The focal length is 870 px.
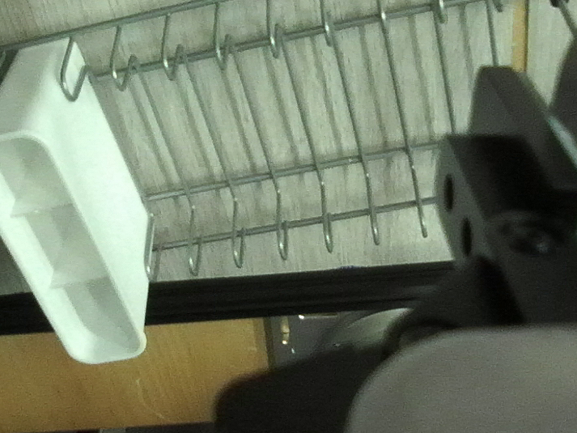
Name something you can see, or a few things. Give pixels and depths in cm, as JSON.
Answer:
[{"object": "white plastic holder", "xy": [90, 293], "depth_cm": 46.0}]

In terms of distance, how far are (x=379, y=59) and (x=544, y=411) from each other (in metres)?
0.413

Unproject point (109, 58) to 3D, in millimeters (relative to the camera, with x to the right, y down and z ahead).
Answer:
(-99, -87, 471)

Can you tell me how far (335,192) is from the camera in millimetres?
537

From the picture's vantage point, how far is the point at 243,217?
55.1 centimetres

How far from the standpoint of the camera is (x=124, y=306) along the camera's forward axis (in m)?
0.460

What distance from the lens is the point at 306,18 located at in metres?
0.459

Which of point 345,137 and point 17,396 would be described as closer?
point 345,137

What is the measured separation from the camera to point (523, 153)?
5.28 inches

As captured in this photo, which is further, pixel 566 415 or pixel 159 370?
pixel 159 370

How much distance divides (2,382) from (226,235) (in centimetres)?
25.7

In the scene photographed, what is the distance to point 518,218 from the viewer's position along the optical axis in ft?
0.398

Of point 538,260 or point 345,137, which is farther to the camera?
point 345,137

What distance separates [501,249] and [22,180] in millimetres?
329

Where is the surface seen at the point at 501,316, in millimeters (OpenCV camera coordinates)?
(26, 12, 112)

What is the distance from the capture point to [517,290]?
0.356 ft

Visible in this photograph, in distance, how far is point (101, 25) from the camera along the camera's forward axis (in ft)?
1.447
